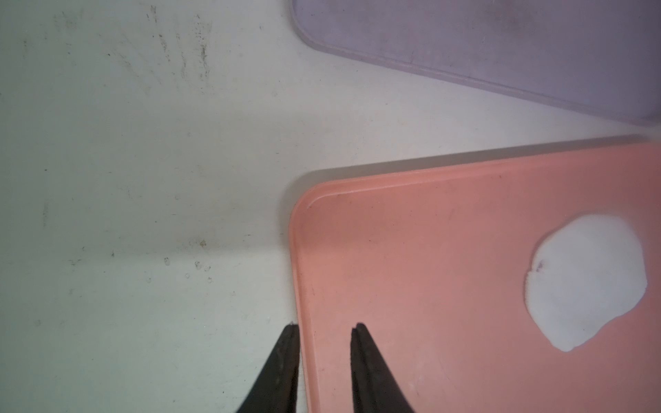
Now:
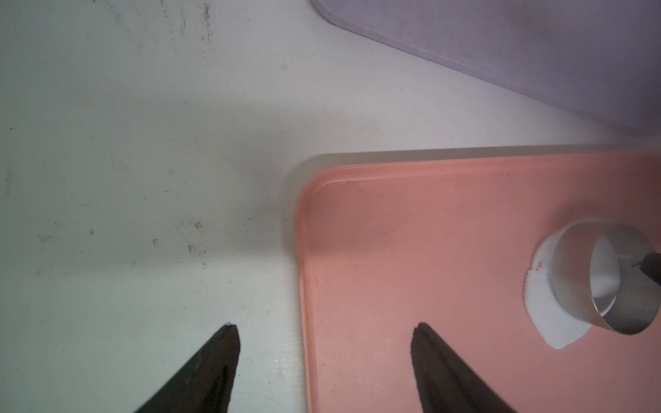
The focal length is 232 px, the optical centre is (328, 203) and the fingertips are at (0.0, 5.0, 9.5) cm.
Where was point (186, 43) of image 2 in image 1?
[187, 82]
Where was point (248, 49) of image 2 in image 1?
[241, 81]
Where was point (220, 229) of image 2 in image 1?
[223, 246]
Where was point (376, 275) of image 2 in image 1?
[370, 282]
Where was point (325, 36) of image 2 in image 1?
[311, 61]
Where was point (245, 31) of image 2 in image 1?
[238, 66]
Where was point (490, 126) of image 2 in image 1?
[480, 130]
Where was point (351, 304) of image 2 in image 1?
[347, 311]
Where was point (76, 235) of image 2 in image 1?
[100, 258]
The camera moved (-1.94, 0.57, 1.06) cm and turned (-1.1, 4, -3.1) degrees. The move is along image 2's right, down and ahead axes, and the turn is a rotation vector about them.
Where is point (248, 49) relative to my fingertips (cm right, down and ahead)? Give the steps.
In image 1: (241, 81)
Lens distortion: small
Corrected for the turn = (241, 81) rotated by (1.1, -4, 3.1) degrees = (228, 66)
Disparity in x = 228 − 248 = -20 px
Pixels from centre = 228 − 328 = -100 px
Depth = (focal length × move right − pixels from centre × move ahead) ÷ disparity = (232 × (-1.94) − (-100) × 1.06) ÷ (-20) = (-450.08 − (-106)) ÷ (-20) = -344.08 ÷ (-20) = 17.2 cm
Right of the camera ≈ -5.9 cm
Down from the camera ≈ -10.8 cm
From the fingertips = (right, down, depth) − fingertips = (-5.9, -10.8, 17.2) − (0.0, 5.0, 9.5) = (-5.9, -15.8, 7.7) cm
Would closing now pinch that exact spot? no
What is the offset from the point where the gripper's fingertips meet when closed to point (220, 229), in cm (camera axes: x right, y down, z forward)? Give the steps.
In image 1: (223, 246)
Lens distortion: small
Corrected for the turn = (223, 246) rotated by (1.1, -4, 3.1) degrees = (201, 236)
Disparity in x = 201 − 220 = -19 px
Pixels from centre = 201 − 328 = -127 px
Depth = (focal length × move right − pixels from centre × move ahead) ÷ disparity = (232 × (-1.94) − (-127) × 1.06) ÷ (-19) = (-450.08 − (-134.62)) ÷ (-19) = -315.46 ÷ (-19) = 16.6 cm
Right of the camera ≈ -7.7 cm
Down from the camera ≈ 1.7 cm
From the fingertips = (right, down, depth) − fingertips = (-7.7, 1.7, 16.6) − (0.0, 5.0, 9.5) = (-7.7, -3.3, 7.1) cm
Would closing now pinch that exact spot? no
